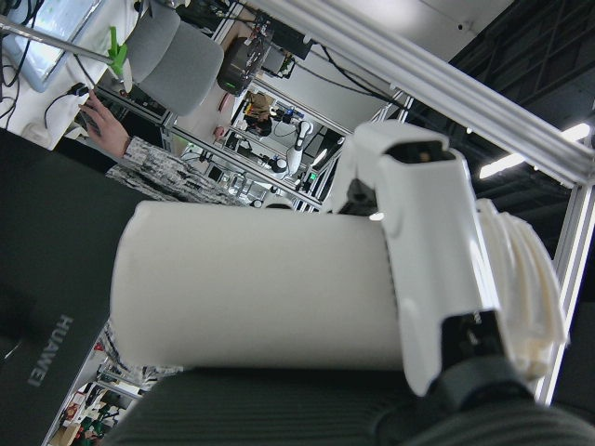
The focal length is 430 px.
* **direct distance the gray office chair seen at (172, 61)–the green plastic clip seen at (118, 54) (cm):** 82.7
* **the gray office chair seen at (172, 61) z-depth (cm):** 192.9
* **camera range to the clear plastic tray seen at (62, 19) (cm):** 85.3
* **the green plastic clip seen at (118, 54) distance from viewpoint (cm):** 115.3
